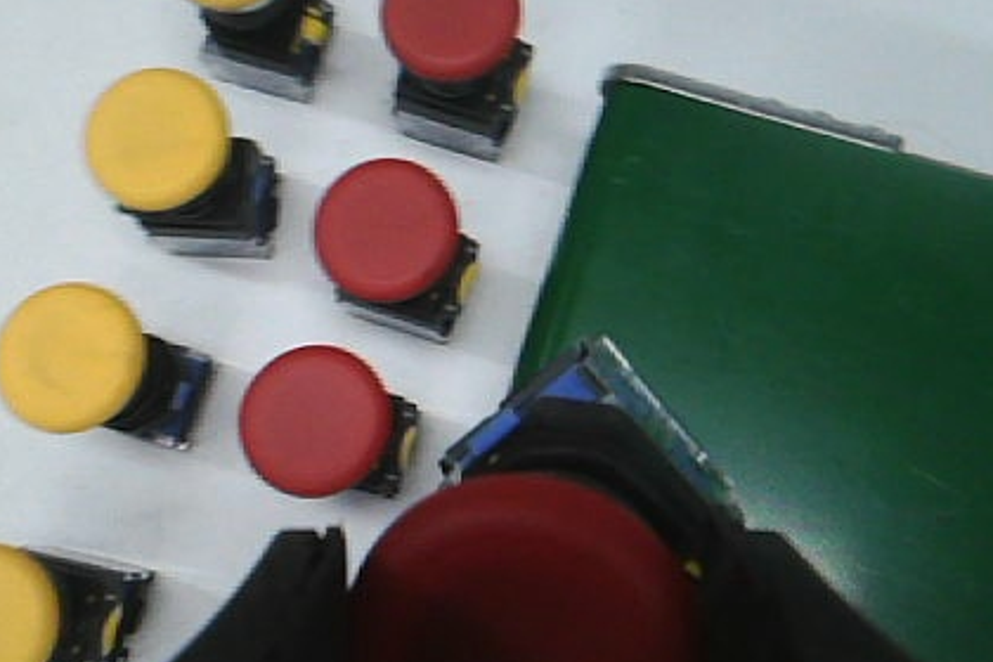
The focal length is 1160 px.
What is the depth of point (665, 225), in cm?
30.2
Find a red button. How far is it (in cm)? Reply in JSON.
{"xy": [523, 613], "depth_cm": 11.5}
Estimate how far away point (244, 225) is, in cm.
34.4
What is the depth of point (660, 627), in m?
0.12
